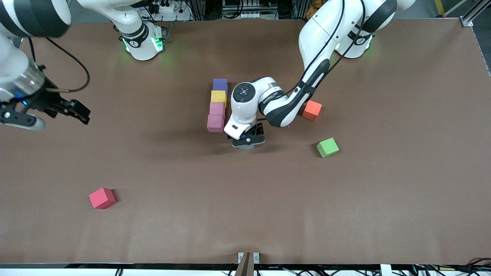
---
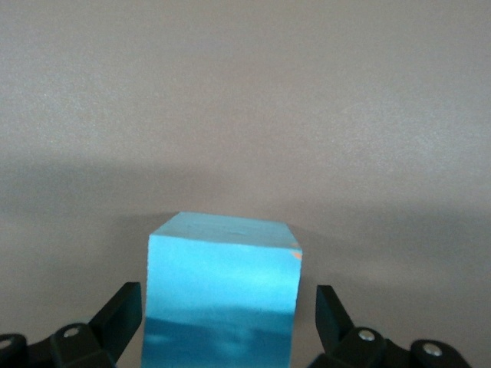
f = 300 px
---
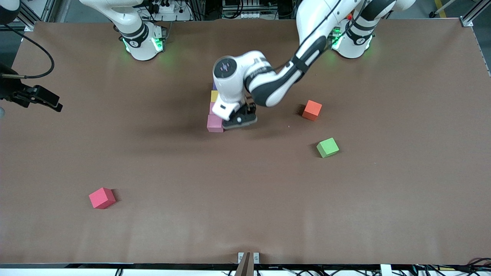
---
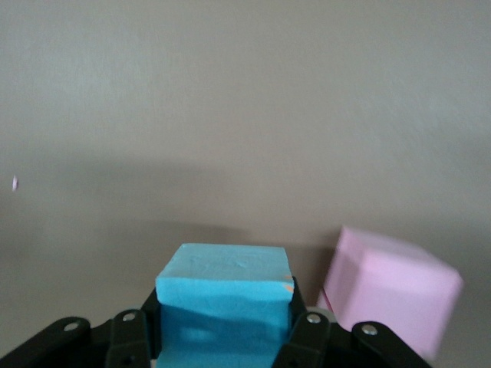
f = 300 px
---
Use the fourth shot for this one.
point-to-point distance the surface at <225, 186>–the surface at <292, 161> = 59mm
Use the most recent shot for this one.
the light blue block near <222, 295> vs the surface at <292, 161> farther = The surface at <292, 161>
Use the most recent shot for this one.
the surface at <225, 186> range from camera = 251mm
